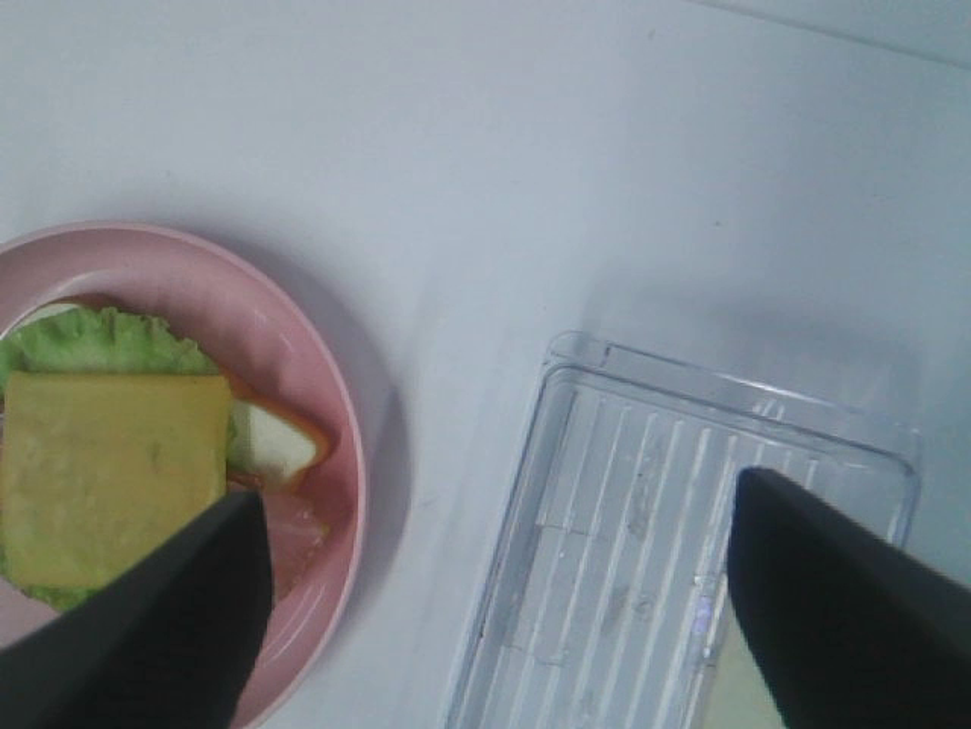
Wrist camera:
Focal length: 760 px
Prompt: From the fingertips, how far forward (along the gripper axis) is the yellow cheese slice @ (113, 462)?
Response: ~15.5 centimetres

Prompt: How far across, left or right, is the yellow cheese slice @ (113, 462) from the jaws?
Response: 13.8 centimetres left

